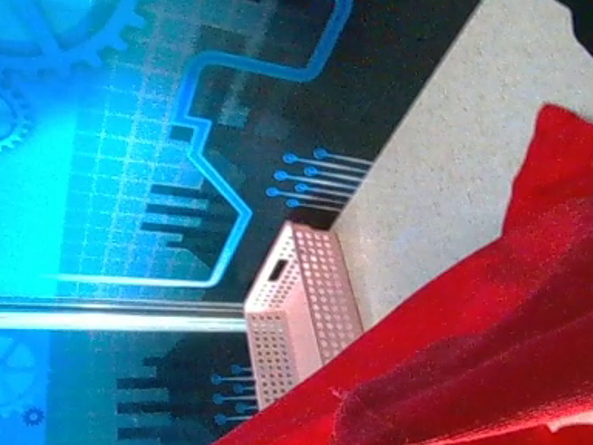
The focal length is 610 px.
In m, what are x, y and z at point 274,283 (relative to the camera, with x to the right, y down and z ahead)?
(-0.038, 0.107, 1.059)

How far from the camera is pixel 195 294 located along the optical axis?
110.0 cm

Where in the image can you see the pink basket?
[298, 309]

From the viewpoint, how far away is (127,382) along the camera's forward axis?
3.357 feet

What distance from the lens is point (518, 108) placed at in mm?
612

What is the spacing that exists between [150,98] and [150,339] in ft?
1.662

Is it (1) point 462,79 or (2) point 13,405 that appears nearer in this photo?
(1) point 462,79

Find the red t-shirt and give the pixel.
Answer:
(576, 334)

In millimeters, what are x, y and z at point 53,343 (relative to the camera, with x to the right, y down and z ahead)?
(-404, 203, 1016)

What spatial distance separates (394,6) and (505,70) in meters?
0.142

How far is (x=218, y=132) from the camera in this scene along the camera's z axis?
79.1 centimetres

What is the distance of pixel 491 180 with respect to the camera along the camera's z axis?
25.15 inches

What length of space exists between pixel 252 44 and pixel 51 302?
598 millimetres

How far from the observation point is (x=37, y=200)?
0.843m

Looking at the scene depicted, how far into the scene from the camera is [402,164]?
2.649 ft

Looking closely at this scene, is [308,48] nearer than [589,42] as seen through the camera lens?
No

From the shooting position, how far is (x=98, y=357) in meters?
1.030

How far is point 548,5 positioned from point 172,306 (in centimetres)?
78.7
